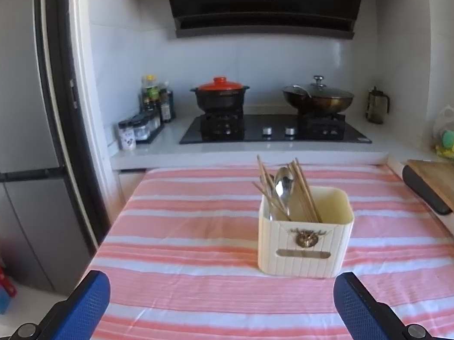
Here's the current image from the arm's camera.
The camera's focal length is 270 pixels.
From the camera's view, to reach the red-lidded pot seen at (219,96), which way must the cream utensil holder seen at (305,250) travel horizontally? left
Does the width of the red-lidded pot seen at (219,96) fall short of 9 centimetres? no
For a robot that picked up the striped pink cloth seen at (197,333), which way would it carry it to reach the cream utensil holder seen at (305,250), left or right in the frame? right
